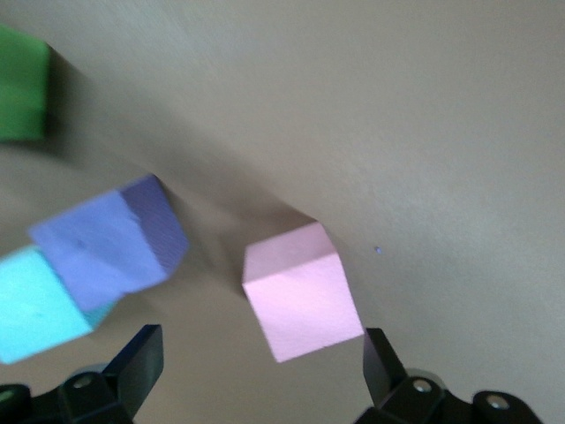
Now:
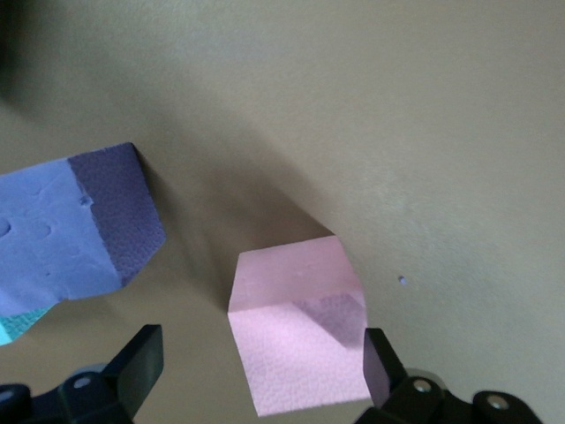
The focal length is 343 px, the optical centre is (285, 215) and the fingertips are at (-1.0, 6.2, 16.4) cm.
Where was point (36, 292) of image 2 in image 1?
[105, 290]
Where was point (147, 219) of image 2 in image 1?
[174, 230]
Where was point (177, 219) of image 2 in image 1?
[194, 228]
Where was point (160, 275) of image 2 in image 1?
[187, 272]
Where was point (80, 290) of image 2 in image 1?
[136, 284]
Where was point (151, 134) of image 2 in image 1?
[167, 165]
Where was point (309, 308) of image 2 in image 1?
[303, 274]
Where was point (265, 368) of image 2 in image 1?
[277, 324]
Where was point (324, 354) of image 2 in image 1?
[319, 306]
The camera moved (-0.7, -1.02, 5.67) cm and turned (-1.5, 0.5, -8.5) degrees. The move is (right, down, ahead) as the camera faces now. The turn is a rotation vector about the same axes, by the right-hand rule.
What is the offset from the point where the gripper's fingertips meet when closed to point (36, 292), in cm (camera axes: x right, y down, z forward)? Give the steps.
Match in image 1: (105, 290)
Lens distortion: small
With the camera's turn undone = (105, 290) rotated by (1.5, -0.5, 8.5) degrees = (93, 253)
Shift in x = 93 - 36 = 57 px
Pixels from centre = 93 - 285 = -192 px
Depth = (focal length * move right - pixels from centre * move ahead) / shift = (343 * (-0.7) - (-192) * 5.67) / 57 = (-240.1 - (-1088.64)) / 57 = 848.54 / 57 = 14.9 cm
Right of the camera = (x - centre x) * depth / focal length = (36 - 285) * 14.9 / 343 = -10.8 cm
Down from the camera = (y - centre y) * depth / focal length = (292 - 215) * 14.9 / 343 = 3.3 cm
From the fingertips = (right, down, depth) - fingertips = (-10.8, 3.3, 14.9) - (-1.0, 6.2, 16.4) = (-9.8, -2.9, -1.5) cm
Between the fingers? no
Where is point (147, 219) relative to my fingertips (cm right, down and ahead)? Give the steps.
Match in image 1: (174, 230)
Lens distortion: small
With the camera's turn undone = (174, 230) rotated by (1.5, -0.5, 8.5) degrees = (170, 204)
Shift in x = 170 - 147 = 23 px
Pixels from centre = 170 - 285 = -115 px
Depth = (focal length * move right - pixels from centre * move ahead) / shift = (343 * (-0.7) - (-115) * 5.67) / 23 = (-240.1 - (-652.05)) / 23 = 411.95 / 23 = 17.9 cm
Right of the camera = (x - centre x) * depth / focal length = (147 - 285) * 17.9 / 343 = -7.2 cm
Down from the camera = (y - centre y) * depth / focal length = (219 - 215) * 17.9 / 343 = 0.2 cm
From the fingertips = (right, down, depth) - fingertips = (-7.2, 0.2, 17.9) - (-1.0, 6.2, 16.4) = (-6.2, -6.0, 1.5) cm
Between the fingers? no
